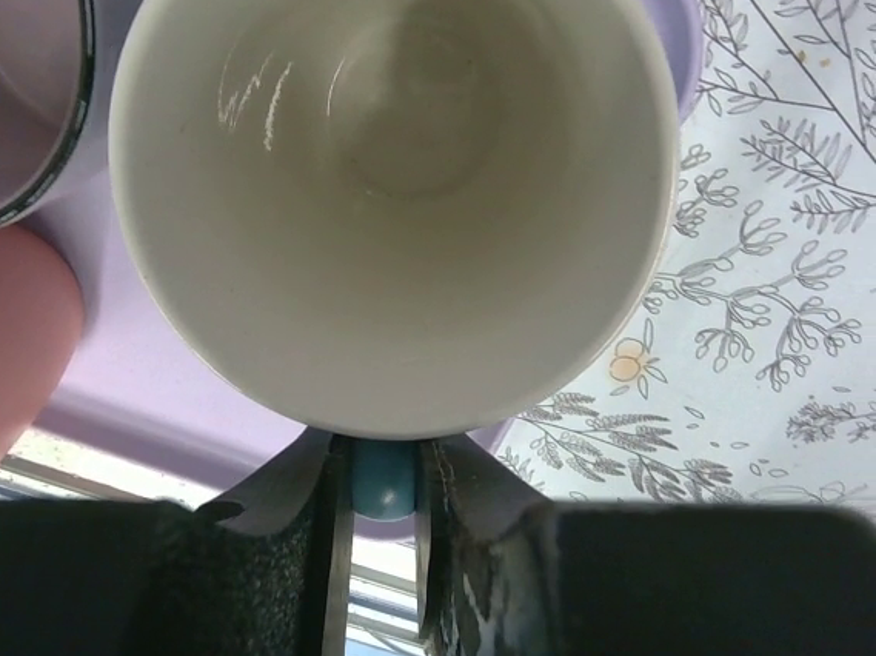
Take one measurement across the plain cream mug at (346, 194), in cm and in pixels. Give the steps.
Actual span ≈ 8.1 cm
Opposite edges: (114, 194), (672, 194)
Apparent span = 672 − 114 = 558 px
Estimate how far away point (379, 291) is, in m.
0.13
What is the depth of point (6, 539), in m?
0.03
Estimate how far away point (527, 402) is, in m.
0.10
